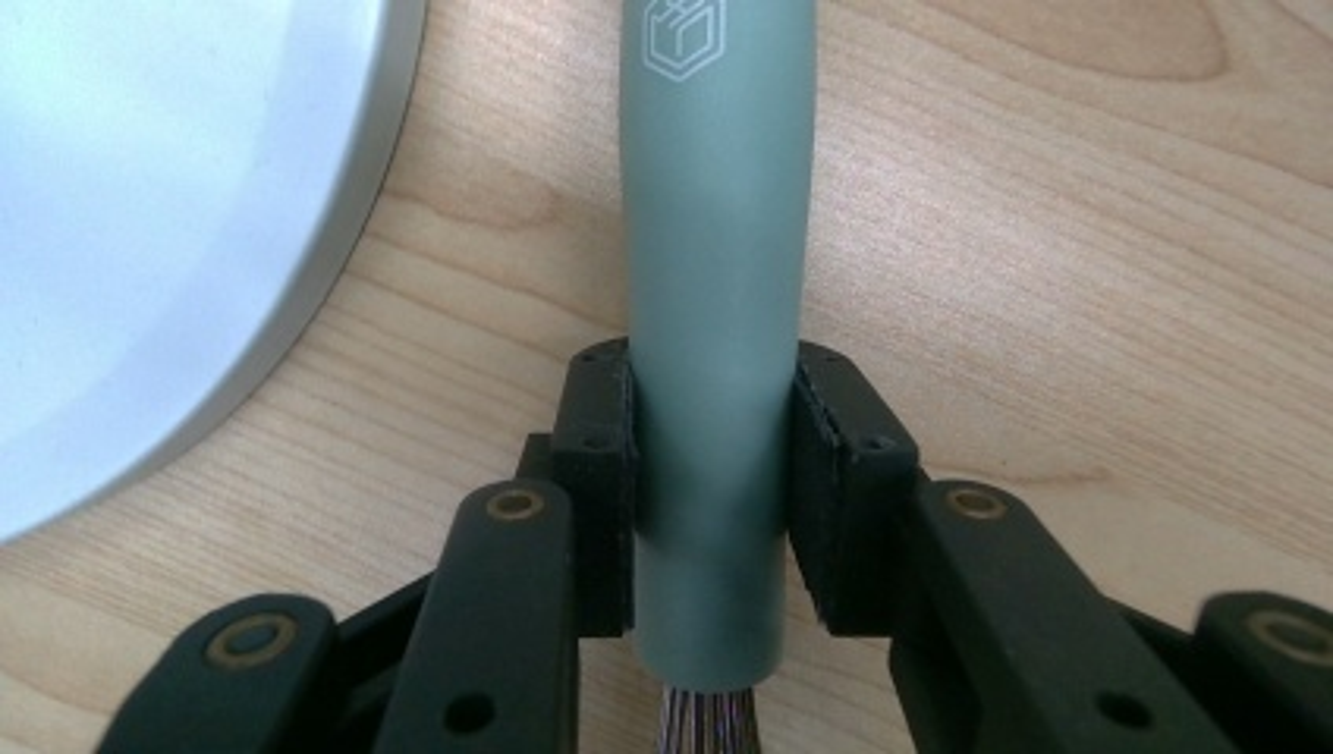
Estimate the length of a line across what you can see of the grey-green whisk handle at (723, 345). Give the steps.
Physical size: about 1.9 cm
Endpoints: (630, 345), (793, 345)
Size in the image = 793 - 630 = 163 px
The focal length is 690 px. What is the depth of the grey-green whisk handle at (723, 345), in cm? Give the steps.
Depth = focal length * physical size / size in the image = 690 * 1.9 / 163 = 8.0 cm
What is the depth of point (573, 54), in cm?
9.9
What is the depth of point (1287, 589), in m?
0.12
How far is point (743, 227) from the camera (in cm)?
7.2
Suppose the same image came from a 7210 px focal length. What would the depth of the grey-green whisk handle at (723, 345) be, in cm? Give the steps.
Depth = focal length * physical size / size in the image = 7210 * 1.9 / 163 = 84.0 cm
